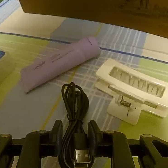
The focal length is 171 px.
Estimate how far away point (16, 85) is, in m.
0.23
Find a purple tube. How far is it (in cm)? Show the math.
Pixel: (59, 65)
Edge pixels: (20, 81), (97, 42)
Span in pixels = √((97 - 20)² + (81 - 42)²) = 86 px
Real span ≈ 11.5 cm
Distance from the camera = focal length × real span / span in pixels = 171 × 11.5 / 86 = 22.9 cm
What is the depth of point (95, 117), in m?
0.18
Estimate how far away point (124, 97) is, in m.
0.16
